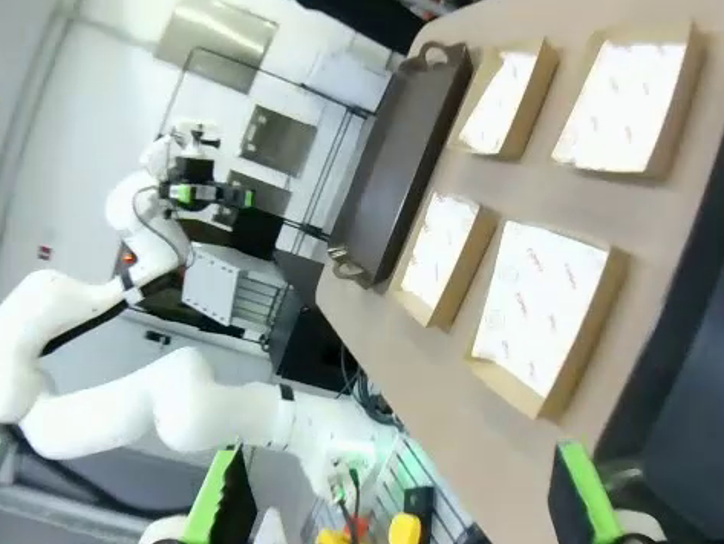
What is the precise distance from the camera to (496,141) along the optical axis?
62.3 centimetres

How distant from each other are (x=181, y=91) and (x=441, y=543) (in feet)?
13.111

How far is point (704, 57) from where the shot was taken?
36.3cm

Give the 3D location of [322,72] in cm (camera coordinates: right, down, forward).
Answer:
(-31.8, -155.0, 413.9)

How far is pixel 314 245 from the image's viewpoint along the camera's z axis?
4434mm

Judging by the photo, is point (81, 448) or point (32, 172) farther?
point (32, 172)

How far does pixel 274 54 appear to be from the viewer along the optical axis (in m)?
4.056

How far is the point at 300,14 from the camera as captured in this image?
13.182 feet

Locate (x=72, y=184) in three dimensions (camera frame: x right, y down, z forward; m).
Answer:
(-2.235, -0.694, 3.869)

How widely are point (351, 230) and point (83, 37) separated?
380.6cm

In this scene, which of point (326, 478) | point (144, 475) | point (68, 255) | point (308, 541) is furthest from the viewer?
point (144, 475)

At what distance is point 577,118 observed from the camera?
1.548 feet

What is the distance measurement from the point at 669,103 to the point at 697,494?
0.275m

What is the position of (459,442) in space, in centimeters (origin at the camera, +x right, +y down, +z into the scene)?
(9.5, 16.5, 51.7)

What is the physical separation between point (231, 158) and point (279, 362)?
2827 mm

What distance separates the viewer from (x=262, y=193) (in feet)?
14.070

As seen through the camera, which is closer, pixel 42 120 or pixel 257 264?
pixel 257 264

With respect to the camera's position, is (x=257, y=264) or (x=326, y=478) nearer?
(x=326, y=478)

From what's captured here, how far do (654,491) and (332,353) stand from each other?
4.884 ft

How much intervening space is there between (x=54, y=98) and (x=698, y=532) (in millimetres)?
4530

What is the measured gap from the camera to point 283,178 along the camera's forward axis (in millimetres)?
4310

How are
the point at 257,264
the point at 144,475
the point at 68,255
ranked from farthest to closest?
the point at 144,475 > the point at 68,255 > the point at 257,264

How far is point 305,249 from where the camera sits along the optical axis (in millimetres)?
4445
